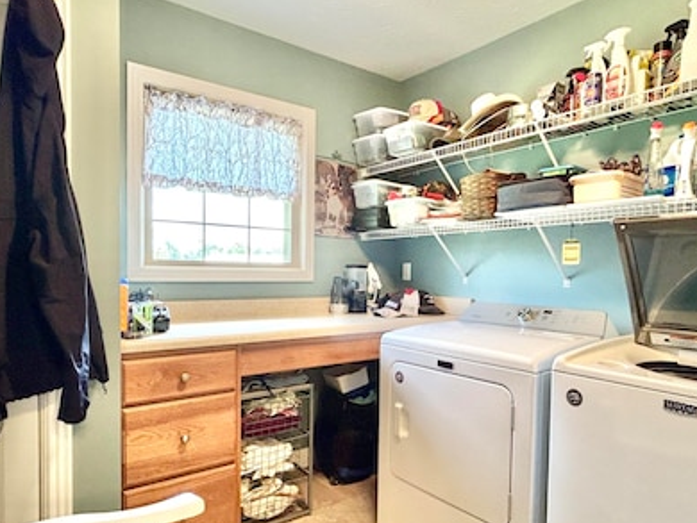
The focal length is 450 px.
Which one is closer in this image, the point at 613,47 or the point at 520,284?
the point at 613,47

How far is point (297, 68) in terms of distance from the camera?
2.70 m

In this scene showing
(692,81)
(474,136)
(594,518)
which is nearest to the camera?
(594,518)

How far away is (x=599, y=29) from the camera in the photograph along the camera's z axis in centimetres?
205

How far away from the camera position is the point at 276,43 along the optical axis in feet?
8.60

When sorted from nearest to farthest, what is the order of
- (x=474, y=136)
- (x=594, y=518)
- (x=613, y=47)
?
(x=594, y=518), (x=613, y=47), (x=474, y=136)

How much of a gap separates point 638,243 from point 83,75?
184cm

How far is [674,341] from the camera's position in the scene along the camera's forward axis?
4.72 ft

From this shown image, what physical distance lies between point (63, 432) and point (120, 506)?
32cm

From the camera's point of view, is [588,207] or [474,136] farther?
[474,136]

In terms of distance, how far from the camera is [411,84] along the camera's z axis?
307 cm

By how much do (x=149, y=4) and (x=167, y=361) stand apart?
1.71 m

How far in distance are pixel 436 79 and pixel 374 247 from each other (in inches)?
44.0

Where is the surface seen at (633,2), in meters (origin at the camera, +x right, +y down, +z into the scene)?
(1.22, -1.09, 1.94)

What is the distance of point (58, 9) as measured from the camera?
1.37m

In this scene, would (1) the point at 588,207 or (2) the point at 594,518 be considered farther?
(1) the point at 588,207

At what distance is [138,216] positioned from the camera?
2.20 metres

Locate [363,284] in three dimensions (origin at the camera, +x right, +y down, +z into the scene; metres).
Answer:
(0.11, 0.16, 2.80)

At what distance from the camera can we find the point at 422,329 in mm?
2004

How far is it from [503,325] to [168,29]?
2195 millimetres

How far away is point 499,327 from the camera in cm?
213

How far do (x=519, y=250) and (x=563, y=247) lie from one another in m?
0.25

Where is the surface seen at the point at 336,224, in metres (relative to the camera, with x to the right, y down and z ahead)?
(-0.06, -0.22, 2.83)
